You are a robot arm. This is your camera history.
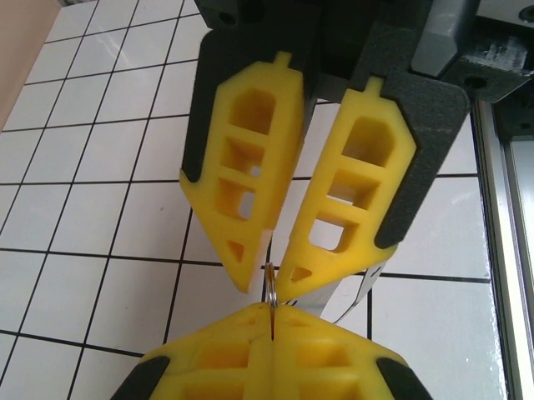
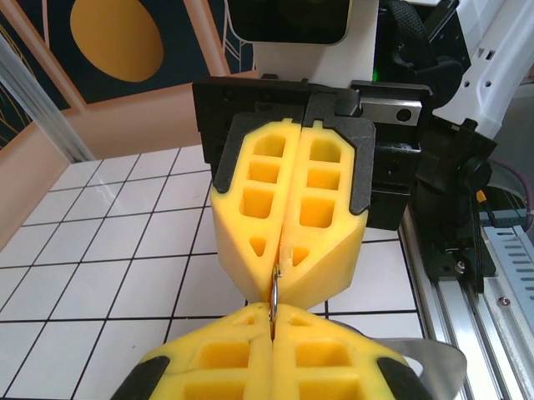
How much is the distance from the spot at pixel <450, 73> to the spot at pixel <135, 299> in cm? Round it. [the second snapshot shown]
45 cm.

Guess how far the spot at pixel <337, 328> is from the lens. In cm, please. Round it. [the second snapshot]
8 cm.

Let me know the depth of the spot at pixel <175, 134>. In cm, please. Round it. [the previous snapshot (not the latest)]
44 cm.

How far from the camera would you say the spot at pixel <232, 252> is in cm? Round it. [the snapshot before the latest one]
9 cm.

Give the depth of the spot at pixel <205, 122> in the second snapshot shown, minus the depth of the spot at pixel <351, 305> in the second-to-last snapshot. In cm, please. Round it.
-15 cm.

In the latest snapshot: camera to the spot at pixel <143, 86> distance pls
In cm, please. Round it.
70 cm.

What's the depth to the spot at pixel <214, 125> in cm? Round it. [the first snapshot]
8 cm.

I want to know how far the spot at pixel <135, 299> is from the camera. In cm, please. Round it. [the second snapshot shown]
46 cm.

